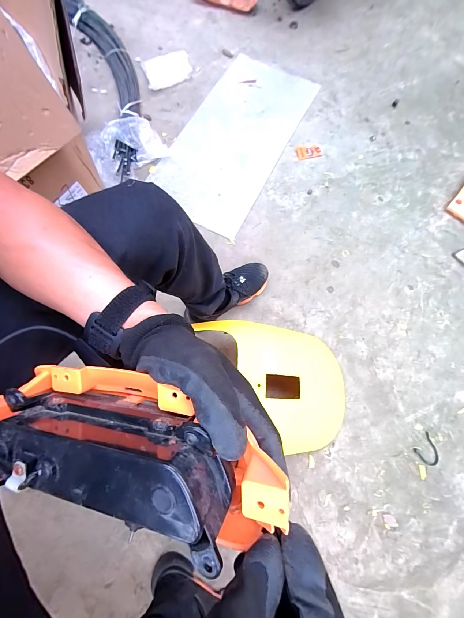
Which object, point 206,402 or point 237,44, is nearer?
point 206,402

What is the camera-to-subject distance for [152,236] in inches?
11.56

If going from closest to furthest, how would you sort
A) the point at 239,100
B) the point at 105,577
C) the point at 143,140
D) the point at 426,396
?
the point at 105,577 < the point at 426,396 < the point at 143,140 < the point at 239,100

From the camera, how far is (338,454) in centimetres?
67.1

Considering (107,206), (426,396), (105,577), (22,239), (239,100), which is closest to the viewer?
(22,239)

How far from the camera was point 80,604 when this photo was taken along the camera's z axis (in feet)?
1.838

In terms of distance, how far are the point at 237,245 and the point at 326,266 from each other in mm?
290

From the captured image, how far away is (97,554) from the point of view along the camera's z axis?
0.595m

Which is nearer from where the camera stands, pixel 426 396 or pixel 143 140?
pixel 426 396

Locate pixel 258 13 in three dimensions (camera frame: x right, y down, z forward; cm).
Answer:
(11.8, -129.6, 115.1)

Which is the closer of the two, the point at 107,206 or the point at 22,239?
the point at 22,239

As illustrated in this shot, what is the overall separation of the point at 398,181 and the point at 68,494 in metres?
1.182

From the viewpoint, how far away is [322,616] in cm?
12.3

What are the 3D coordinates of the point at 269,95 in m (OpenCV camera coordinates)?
(0.147, -0.827, 1.016)

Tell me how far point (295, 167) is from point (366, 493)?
39.52 inches

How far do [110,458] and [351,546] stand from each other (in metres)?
0.745

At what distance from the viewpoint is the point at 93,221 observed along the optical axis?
27.8 cm

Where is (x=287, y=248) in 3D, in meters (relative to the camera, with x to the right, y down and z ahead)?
(0.179, -0.195, 0.842)

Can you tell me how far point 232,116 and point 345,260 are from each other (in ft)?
2.208

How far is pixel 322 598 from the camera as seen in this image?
0.128 meters

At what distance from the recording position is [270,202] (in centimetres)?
88.8

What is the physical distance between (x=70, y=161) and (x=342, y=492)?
3.568 feet

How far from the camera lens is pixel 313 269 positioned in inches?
32.42
